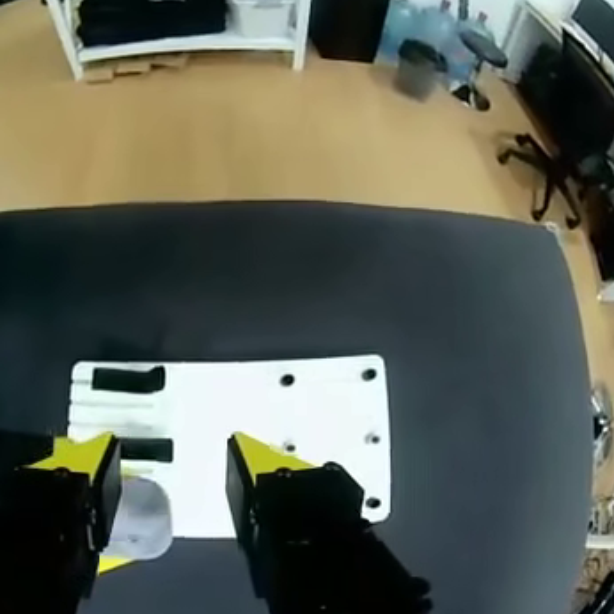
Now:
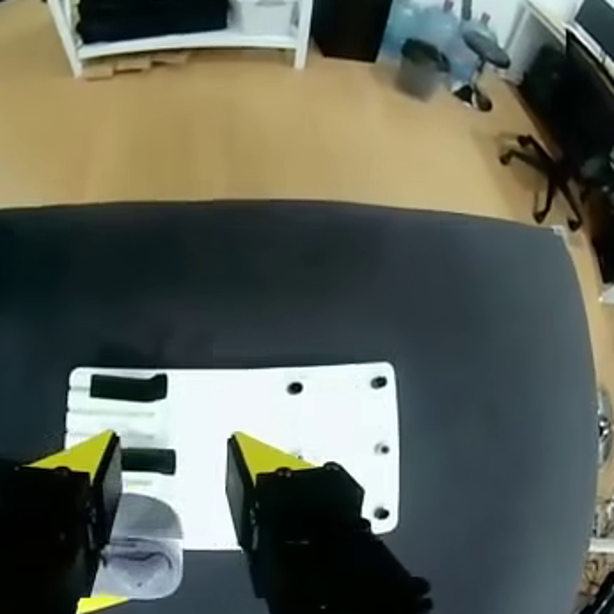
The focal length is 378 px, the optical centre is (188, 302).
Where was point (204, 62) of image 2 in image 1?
[203, 65]
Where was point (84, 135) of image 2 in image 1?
[85, 138]
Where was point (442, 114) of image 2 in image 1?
[440, 114]
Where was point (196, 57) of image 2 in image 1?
[194, 60]
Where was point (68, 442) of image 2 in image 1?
[70, 432]
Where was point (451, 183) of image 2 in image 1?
[449, 183]
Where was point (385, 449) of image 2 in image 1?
[376, 439]
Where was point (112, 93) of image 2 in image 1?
[112, 96]
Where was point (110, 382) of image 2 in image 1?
[111, 375]
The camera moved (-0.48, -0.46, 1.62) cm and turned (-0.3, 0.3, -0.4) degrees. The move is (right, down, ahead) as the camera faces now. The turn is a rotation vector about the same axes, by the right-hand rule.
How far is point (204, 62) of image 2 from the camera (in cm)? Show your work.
Match in image 1: (203, 65)
Lens distortion: too large to triangulate
Depth ~ 161.5 cm
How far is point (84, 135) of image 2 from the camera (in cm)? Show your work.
Match in image 1: (85, 138)
Lens distortion: too large to triangulate
Depth ~ 148.1 cm
